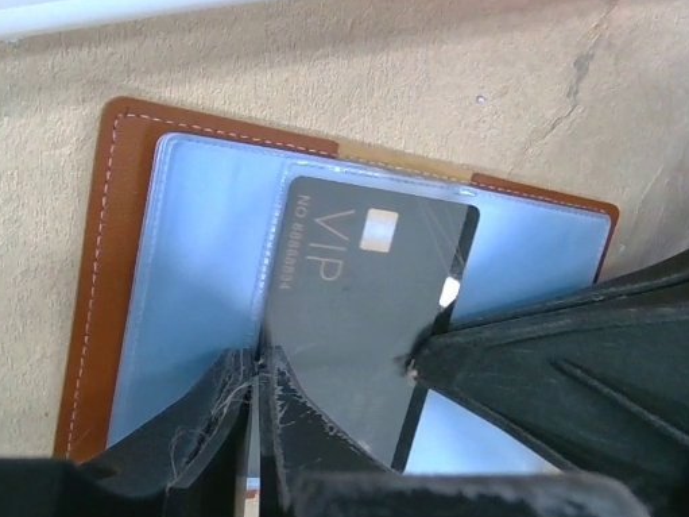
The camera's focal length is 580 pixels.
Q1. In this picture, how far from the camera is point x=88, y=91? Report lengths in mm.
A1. About 122mm from the camera.

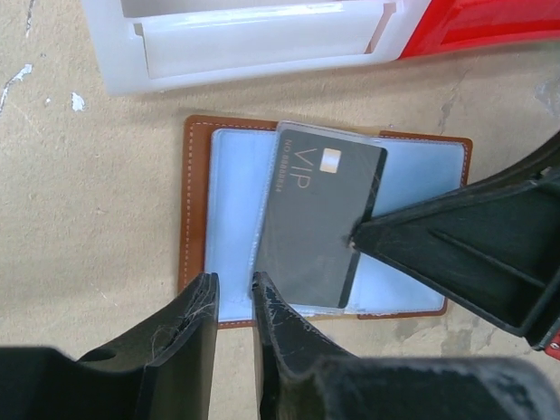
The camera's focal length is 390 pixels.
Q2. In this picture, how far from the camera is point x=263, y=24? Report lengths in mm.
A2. About 135mm from the camera.

